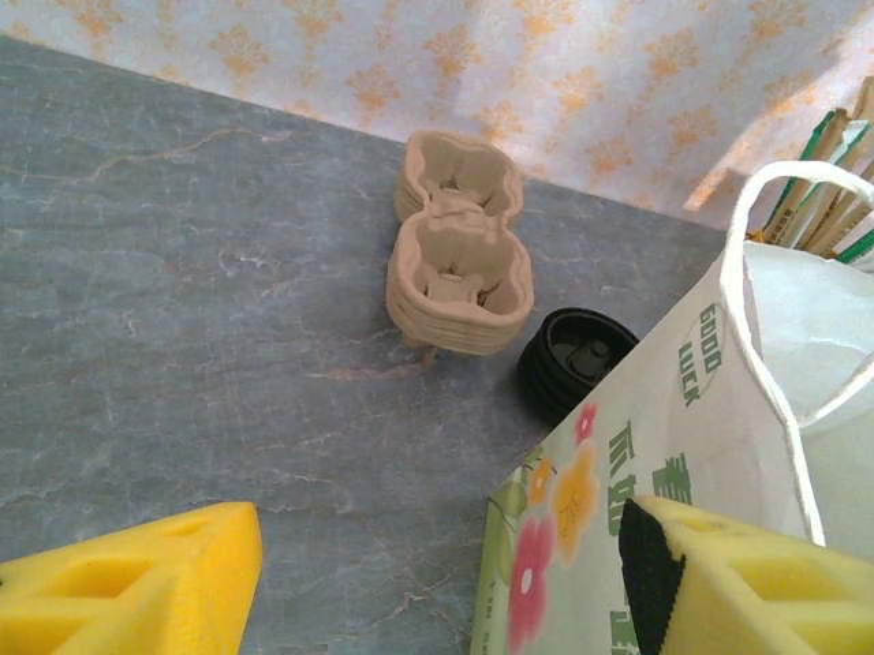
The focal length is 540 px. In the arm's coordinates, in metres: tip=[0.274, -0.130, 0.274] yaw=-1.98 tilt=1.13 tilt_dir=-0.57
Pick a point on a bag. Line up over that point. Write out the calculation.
Bag: pixel (751, 371)
Spot straight below the gripper: below the picture
Gap right in the picture ≈ 0.051 m
Gap up in the picture ≈ 0.025 m
Picture right, in the arm's axes = (cos(yaw), sin(yaw)) = (cos(-1.98), sin(-1.98)) = (-0.398, -0.917)
Picture up, in the arm's axes = (-sin(yaw), cos(yaw)) = (0.917, -0.398)
Move = gap right × picture right + gap up × picture up = 0.051 × (-0.398, -0.917) + 0.025 × (0.917, -0.398) = (0.003, -0.057) m
New position = tip + move = (0.274, -0.130) + (0.003, -0.057) = (0.277, -0.187) m
Distance to move = √(0.003² + (-0.057)²) = 0.057 m
Lined up before moving (within 0.02 m)? 0.057 ≥ 0.02, so no
